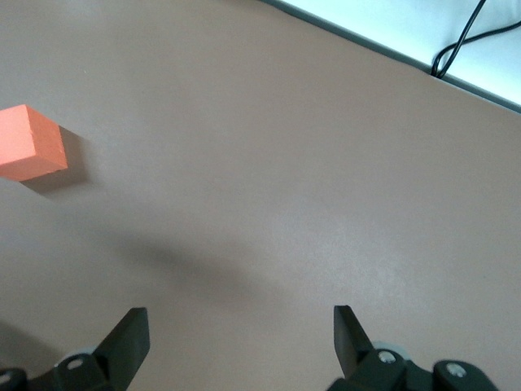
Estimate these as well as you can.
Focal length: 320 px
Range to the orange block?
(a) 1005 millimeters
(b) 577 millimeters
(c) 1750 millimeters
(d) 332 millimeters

(d)

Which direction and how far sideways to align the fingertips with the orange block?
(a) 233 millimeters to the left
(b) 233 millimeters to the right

(a)

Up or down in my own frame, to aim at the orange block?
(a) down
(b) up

(b)

